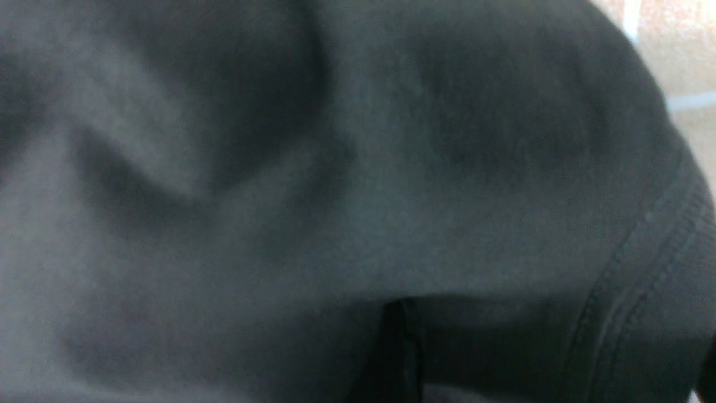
- From where this photo was taken, how far away is the surface at (x=667, y=50) (inches)?
- approx. 3.6 in
- From where this photo was taken, how far away is the surface at (x=685, y=125) (inches)?
- approx. 3.8 in
- From where this photo was taken, how far away is the surface at (x=701, y=54) (inches)?
- approx. 3.6 in
- From where this photo was taken, how far away is the surface at (x=659, y=84) (inches)?
- approx. 3.7 in
- Measure the surface at (x=701, y=54) to the surface at (x=659, y=84), straight line. [inches]
- approx. 0.3 in
- Between the surface at (x=685, y=125) and the surface at (x=667, y=50), how far is it (inches)?
- approx. 0.6 in
